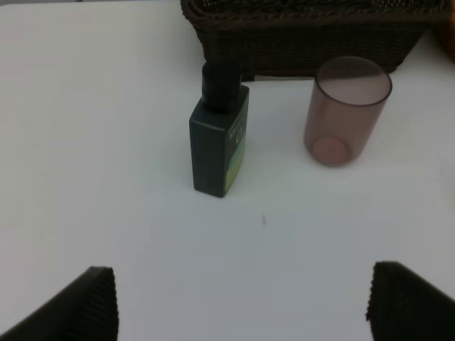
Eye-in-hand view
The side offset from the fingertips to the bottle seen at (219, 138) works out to 1.2 cm left.
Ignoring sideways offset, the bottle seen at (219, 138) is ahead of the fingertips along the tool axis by 22.8 cm.
